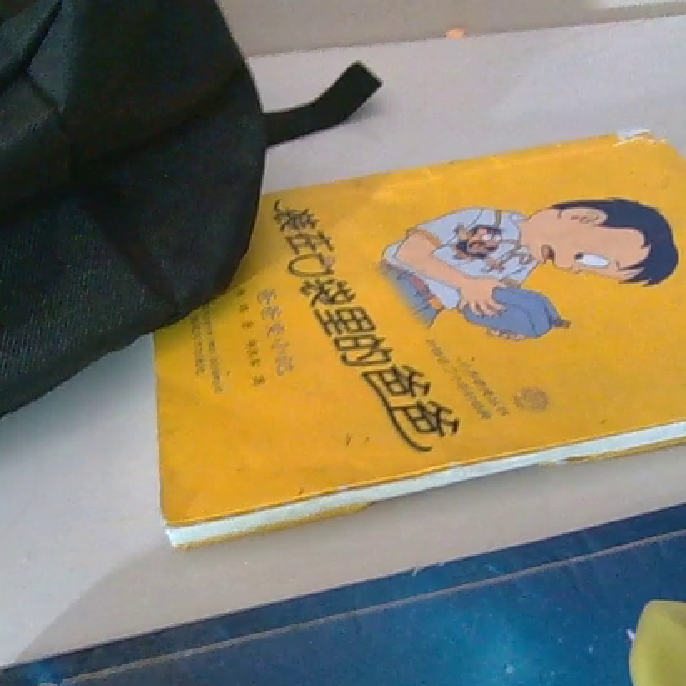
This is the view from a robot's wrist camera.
Horizontal and vertical move so the jaws point at the strap at x=299, y=121? No need to be exact.
You'd go 0cm left and 5cm up.
How should I move, left or right, to get my gripper in line with the book at x=426, y=326?
Looks like right.
am i left of the bag at x=92, y=217
(Y/N)
N
Estimate how much forward motion is left before the fingertips draw even with the book at x=426, y=326. No need to be exact.
Roughly 13cm ahead of the tips.
How far ahead of the fingertips, along the approach axis, is the strap at x=299, y=121? No need to be exact.
About 27cm along the axis.
